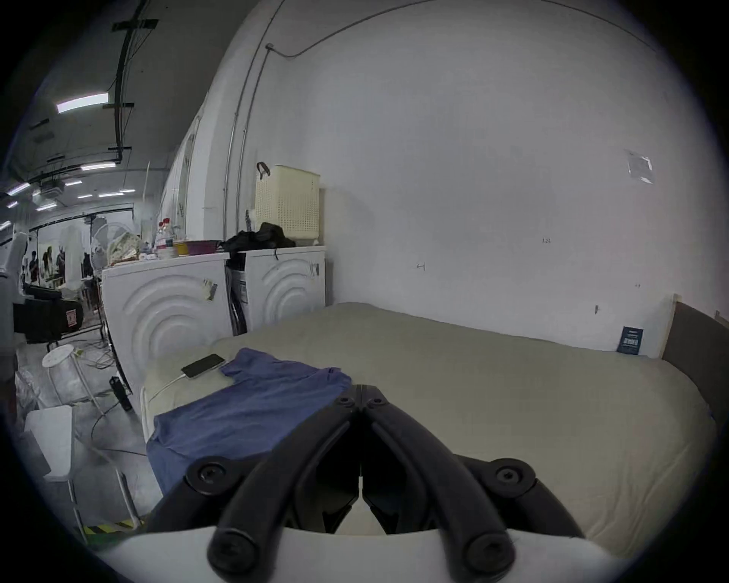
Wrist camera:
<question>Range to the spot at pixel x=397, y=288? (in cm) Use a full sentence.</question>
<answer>The distance between the lens and the spot at pixel x=397, y=288 is 125.5 cm.</answer>
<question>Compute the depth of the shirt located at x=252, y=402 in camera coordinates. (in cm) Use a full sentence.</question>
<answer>Relative to the camera, the shirt located at x=252, y=402 sits at a depth of 43.0 cm.</answer>
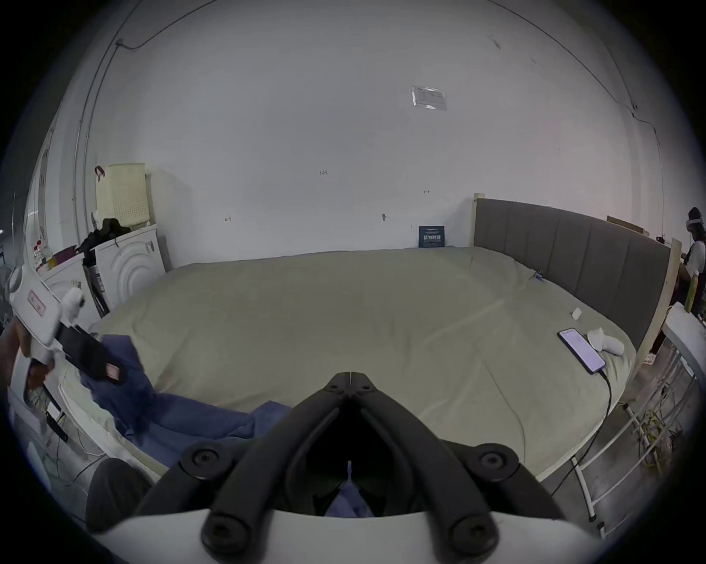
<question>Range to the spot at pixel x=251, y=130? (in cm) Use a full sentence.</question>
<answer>The distance between the lens and the spot at pixel x=251, y=130 is 95.3 cm.</answer>
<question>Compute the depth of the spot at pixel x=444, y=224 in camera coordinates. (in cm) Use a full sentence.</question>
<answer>Relative to the camera, the spot at pixel x=444, y=224 sits at a depth of 124.1 cm.</answer>
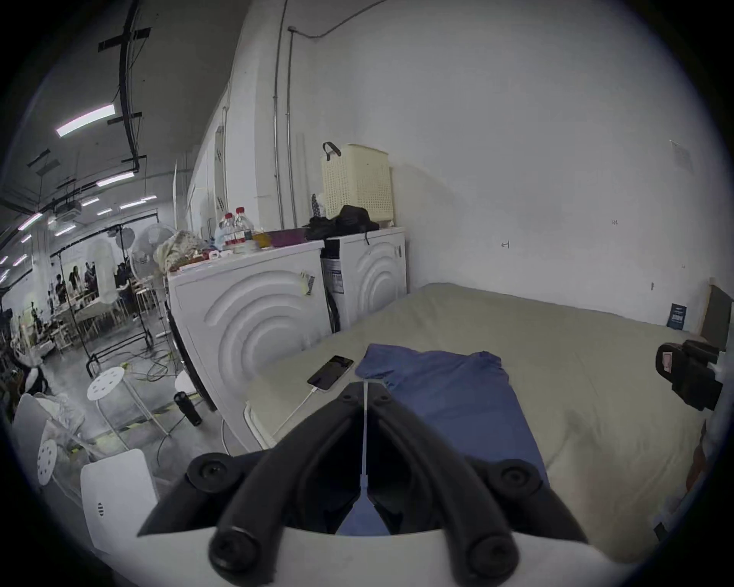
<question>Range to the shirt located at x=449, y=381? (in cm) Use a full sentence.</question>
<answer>The distance between the lens and the shirt located at x=449, y=381 is 49.4 cm.</answer>
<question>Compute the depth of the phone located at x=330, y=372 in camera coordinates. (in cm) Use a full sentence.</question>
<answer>Relative to the camera, the phone located at x=330, y=372 sits at a depth of 57.8 cm.</answer>
